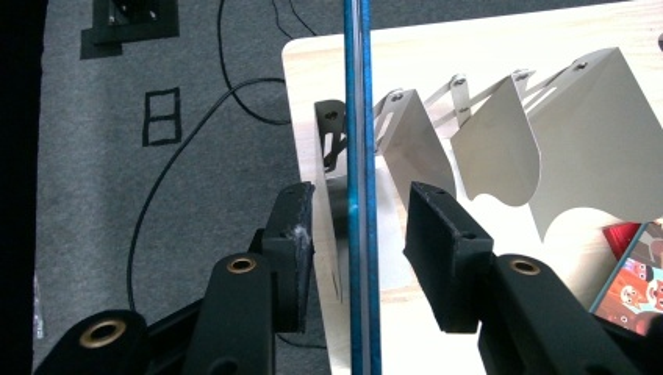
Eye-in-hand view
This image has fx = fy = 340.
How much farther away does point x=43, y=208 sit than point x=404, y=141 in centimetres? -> 71 centimetres.
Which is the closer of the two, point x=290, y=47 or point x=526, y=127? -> Point x=526, y=127.
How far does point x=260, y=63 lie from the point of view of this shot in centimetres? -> 119 centimetres.
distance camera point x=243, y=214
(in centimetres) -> 103 centimetres.
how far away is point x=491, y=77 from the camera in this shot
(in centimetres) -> 45 centimetres.
